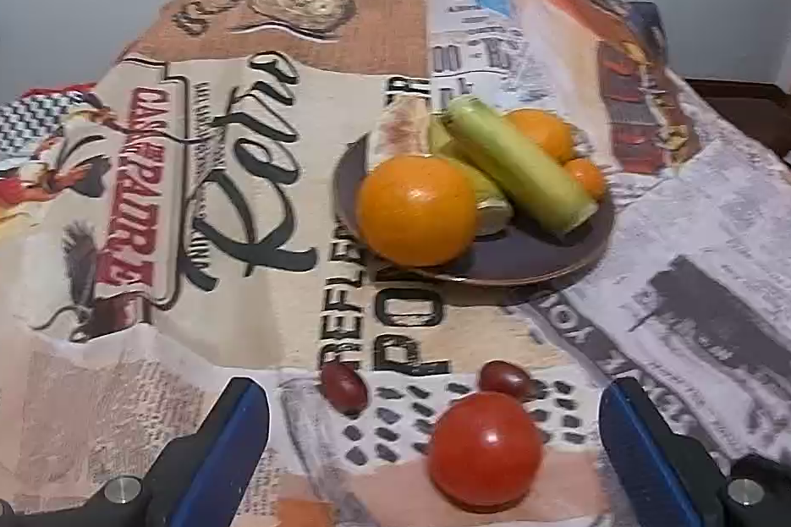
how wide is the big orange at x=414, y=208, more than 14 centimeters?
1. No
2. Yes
1.

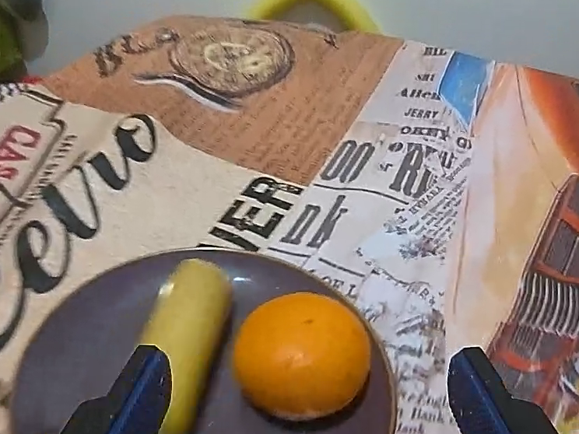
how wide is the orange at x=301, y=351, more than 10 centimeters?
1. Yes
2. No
2.

